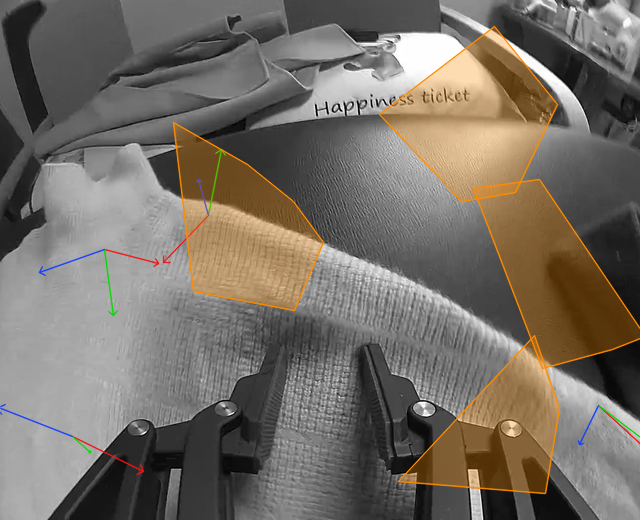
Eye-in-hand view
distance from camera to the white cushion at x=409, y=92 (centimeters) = 41.4
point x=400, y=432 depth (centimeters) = 7.0
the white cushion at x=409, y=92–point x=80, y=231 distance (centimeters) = 48.0
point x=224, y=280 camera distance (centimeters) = 13.7
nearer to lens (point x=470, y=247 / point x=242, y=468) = point x=242, y=468
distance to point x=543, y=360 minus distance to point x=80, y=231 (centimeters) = -4.9
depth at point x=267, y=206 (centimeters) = 18.2
